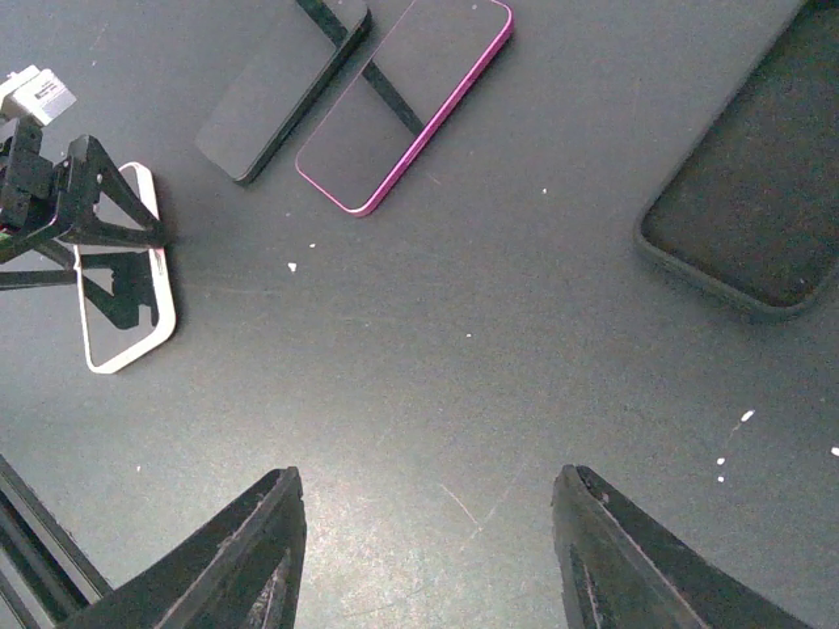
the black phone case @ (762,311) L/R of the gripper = right
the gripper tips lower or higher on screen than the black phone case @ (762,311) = lower
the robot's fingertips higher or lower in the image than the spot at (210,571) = higher
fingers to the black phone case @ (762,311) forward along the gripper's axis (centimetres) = 12
